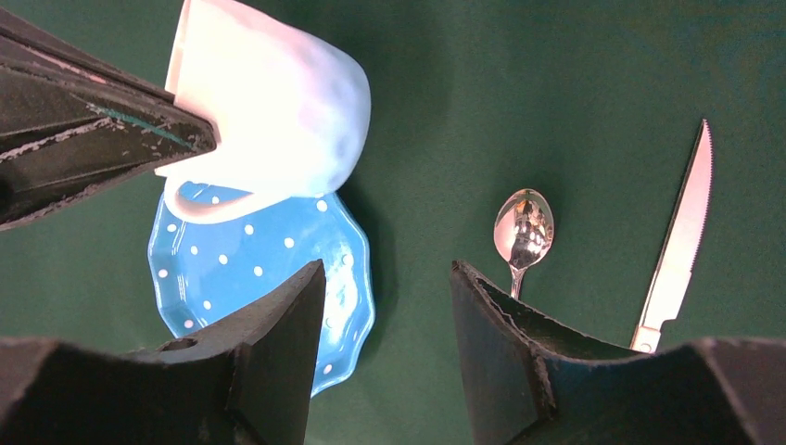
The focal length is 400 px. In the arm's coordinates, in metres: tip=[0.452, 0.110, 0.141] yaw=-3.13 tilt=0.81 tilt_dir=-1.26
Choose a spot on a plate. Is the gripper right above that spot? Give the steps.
Plate: pixel (220, 263)
Spot straight below the gripper: (444, 227)
Gap right in the picture: about -0.180 m
Gap up in the picture: about -0.036 m
Picture right, in the arm's axes = (cos(yaw), sin(yaw)) = (cos(-3.13), sin(-3.13)) = (-1.000, -0.012)
Picture up, in the arm's axes = (-sin(yaw), cos(yaw)) = (0.012, -1.000)
Move = gap right * picture right + gap up * picture up = -0.180 * (-1.000, -0.012) + (-0.036) * (0.012, -1.000) = (0.180, 0.038) m
New position = tip + move = (0.452, 0.110) + (0.180, 0.038) = (0.632, 0.148) m
Length of the move = sqrt(0.180^2 + 0.038^2) = 0.184 m
Lined up (within 0.02 m)? 0.184 >= 0.02, so no
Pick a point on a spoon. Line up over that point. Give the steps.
Spoon: pixel (525, 218)
Spot straight below the gripper: (444, 227)
Gap right in the picture: about 0.051 m
Gap up in the picture: about 0.009 m
Picture right, in the arm's axes = (cos(yaw), sin(yaw)) = (cos(-3.13), sin(-3.13)) = (-1.000, -0.012)
Picture up, in the arm's axes = (-sin(yaw), cos(yaw)) = (0.012, -1.000)
Move = gap right * picture right + gap up * picture up = 0.051 * (-1.000, -0.012) + 0.009 * (0.012, -1.000) = (-0.051, -0.010) m
New position = tip + move = (0.452, 0.110) + (-0.051, -0.010) = (0.401, 0.100) m
Length of the move = sqrt((-0.051)^2 + (-0.010)^2) = 0.052 m
Already lined up (within 0.02 m)? 0.052 >= 0.02, so no
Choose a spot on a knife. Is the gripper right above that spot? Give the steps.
Knife: pixel (686, 227)
Spot straight below the gripper: (444, 227)
Gap right in the picture: about 0.138 m
Gap up in the picture: about 0.004 m
Picture right, in the arm's axes = (cos(yaw), sin(yaw)) = (cos(-3.13), sin(-3.13)) = (-1.000, -0.012)
Picture up, in the arm's axes = (-sin(yaw), cos(yaw)) = (0.012, -1.000)
Move = gap right * picture right + gap up * picture up = 0.138 * (-1.000, -0.012) + 0.004 * (0.012, -1.000) = (-0.138, -0.006) m
New position = tip + move = (0.452, 0.110) + (-0.138, -0.006) = (0.314, 0.104) m
Length of the move = sqrt((-0.138)^2 + (-0.006)^2) = 0.138 m
Lined up (within 0.02 m)? 0.138 >= 0.02, so no
